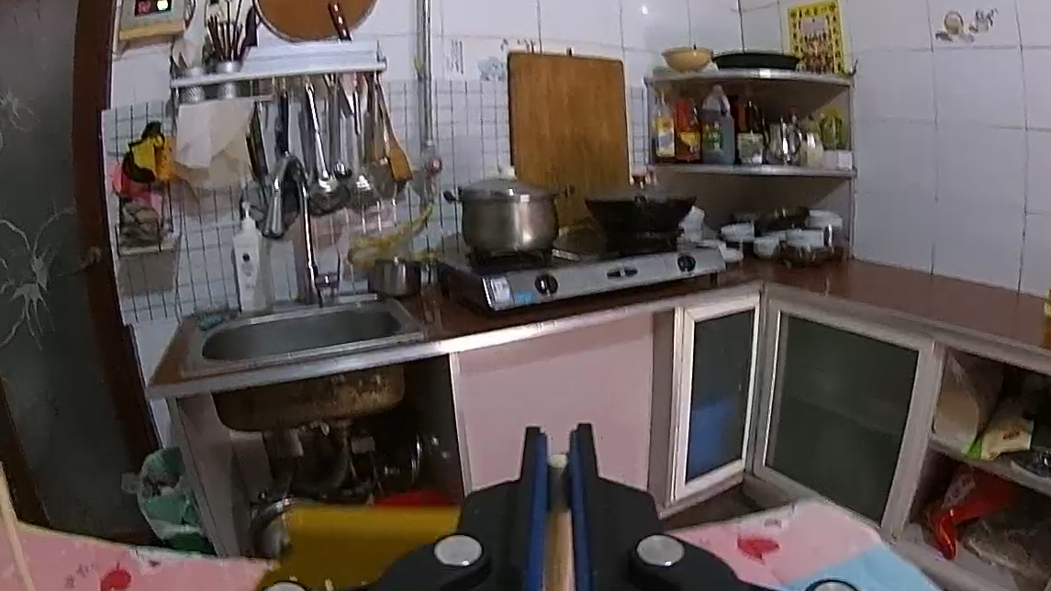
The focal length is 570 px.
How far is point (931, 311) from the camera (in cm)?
114.7
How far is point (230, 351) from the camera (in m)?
1.051
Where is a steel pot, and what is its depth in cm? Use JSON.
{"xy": [504, 215], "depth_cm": 132.1}
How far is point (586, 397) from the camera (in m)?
1.364
